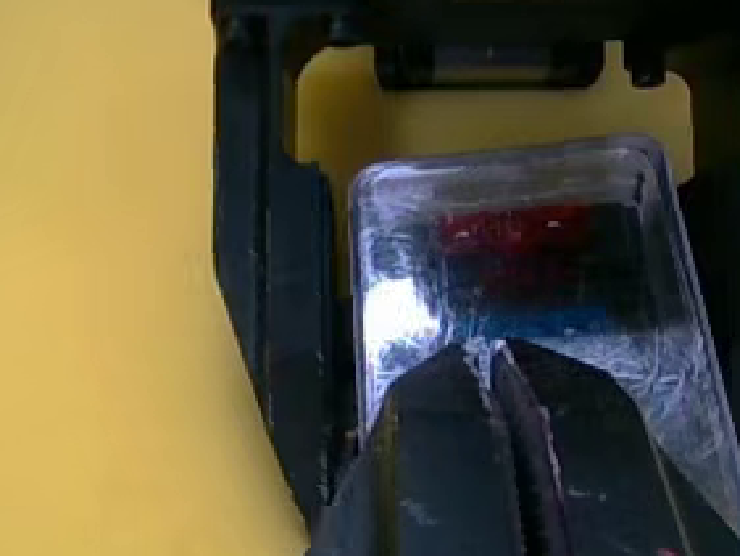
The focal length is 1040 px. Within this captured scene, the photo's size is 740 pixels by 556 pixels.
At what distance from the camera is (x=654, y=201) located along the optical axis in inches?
4.71

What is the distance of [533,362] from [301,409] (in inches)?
1.60

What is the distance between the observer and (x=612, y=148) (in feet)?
0.394

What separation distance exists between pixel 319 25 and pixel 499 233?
4.5cm

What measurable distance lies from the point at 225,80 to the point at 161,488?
0.183 feet

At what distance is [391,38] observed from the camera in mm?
156

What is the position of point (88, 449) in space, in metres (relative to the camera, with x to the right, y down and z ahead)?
(-0.038, 0.023, 0.140)

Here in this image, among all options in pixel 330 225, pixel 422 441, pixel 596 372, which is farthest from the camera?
pixel 330 225

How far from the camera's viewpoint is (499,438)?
0.076 meters

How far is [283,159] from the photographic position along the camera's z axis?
0.454 feet

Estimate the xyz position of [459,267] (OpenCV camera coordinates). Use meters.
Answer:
(0.010, -0.001, 0.120)

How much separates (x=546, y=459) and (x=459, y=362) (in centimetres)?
2.9

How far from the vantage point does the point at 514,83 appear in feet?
0.556

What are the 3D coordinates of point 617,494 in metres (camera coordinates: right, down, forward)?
(0.017, 0.015, 0.069)

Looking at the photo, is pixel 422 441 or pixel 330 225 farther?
pixel 330 225

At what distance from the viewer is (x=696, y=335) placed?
11.6 centimetres

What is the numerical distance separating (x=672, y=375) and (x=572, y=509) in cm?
5.2

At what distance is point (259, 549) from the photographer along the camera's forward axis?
13.2cm

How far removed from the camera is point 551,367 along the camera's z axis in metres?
0.097

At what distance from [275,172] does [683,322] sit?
56 millimetres

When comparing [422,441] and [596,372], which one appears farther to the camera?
[596,372]

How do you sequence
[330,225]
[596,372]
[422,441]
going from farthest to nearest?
[330,225], [596,372], [422,441]
